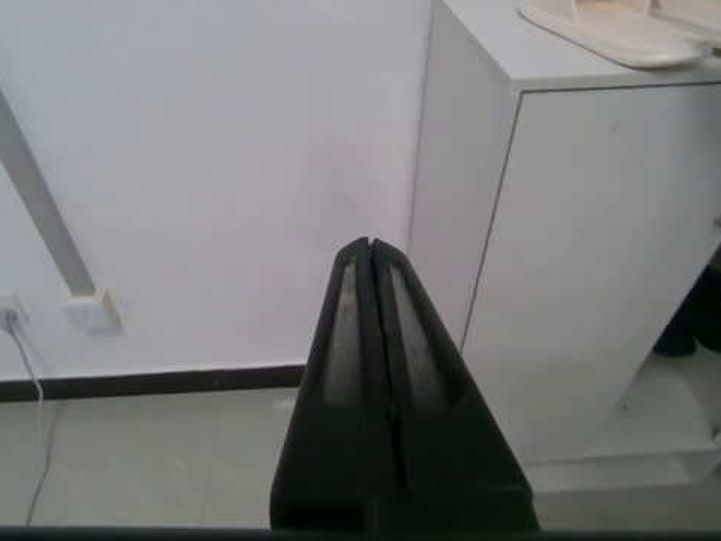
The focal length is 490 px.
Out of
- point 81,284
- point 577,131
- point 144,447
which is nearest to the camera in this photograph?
point 577,131

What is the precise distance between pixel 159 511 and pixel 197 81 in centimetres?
84.2

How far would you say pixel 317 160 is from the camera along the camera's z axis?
0.797 m

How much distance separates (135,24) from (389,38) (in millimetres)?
344

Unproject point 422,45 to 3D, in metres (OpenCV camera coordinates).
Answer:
(0.085, -0.315, 0.698)

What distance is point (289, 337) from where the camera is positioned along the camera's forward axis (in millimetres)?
1079

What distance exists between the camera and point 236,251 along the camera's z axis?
0.905 m

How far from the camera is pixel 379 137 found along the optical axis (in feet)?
2.571

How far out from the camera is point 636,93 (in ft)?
1.440

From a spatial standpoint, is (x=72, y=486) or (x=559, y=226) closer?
(x=559, y=226)

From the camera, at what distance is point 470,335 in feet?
2.079

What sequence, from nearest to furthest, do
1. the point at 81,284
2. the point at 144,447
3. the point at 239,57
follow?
the point at 239,57
the point at 81,284
the point at 144,447

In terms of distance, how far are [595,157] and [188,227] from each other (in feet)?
2.138

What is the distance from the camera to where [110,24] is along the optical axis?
2.089 ft

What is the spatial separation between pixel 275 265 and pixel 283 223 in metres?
0.101

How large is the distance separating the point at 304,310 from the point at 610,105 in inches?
27.95

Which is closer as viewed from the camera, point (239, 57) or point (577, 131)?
point (577, 131)

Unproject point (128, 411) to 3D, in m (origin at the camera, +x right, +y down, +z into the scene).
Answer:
(-0.551, 0.332, 1.120)

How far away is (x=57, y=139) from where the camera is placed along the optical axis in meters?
0.725

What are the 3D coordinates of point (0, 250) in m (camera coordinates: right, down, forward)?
(-0.655, -0.037, 0.846)

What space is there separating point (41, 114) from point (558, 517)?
1.196 meters

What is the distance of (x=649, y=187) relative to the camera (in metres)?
0.512

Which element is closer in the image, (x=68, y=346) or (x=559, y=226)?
(x=559, y=226)
